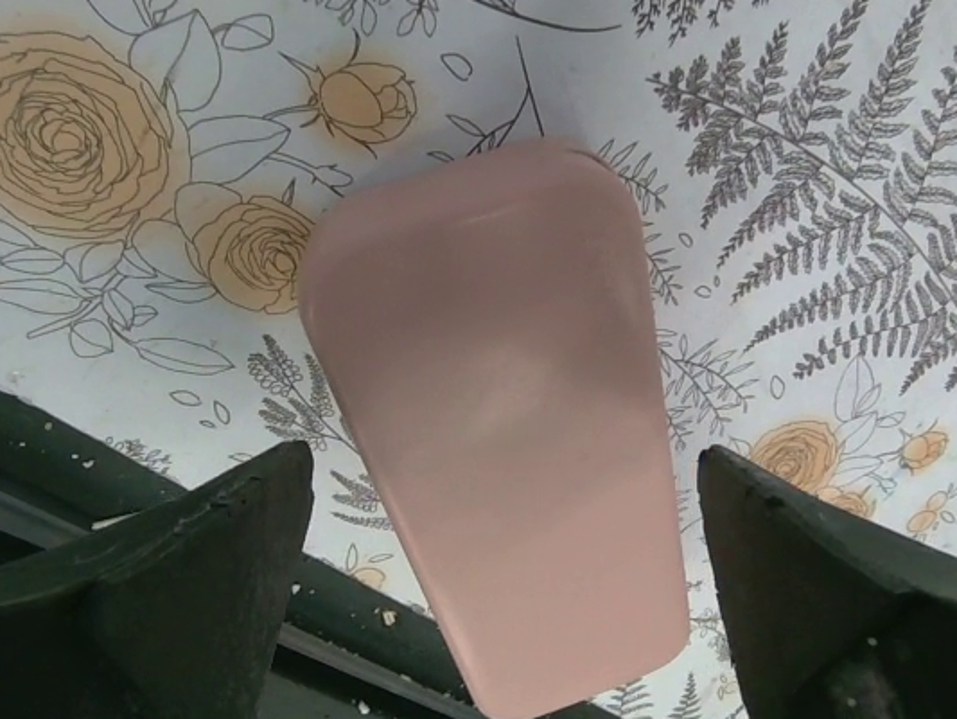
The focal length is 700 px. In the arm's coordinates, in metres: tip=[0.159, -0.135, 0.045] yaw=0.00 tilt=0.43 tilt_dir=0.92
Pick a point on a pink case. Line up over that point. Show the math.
Pink case: at (476, 308)
Going straight down, the gripper lands at: (493, 443)
Error right in the picture ≈ -0.004 m
Error up in the picture ≈ 0.034 m
Picture right, in the arm's axes = (cos(yaw), sin(yaw)) = (cos(0.00), sin(0.00)) = (1.000, 0.000)
Picture up, in the arm's axes = (-sin(yaw), cos(yaw)) = (0.000, 1.000)
Move = error right × picture right + error up × picture up = -0.004 × (1.000, 0.000) + 0.034 × (0.000, 1.000) = (-0.004, 0.034) m
Goal = tip + move = (0.159, -0.135) + (-0.004, 0.034) = (0.155, -0.101) m
Length of the move = √((-0.004)² + 0.034²) = 0.034 m
Lined up to begin with (within 0.02 m)? 0.034 ≥ 0.02, so no
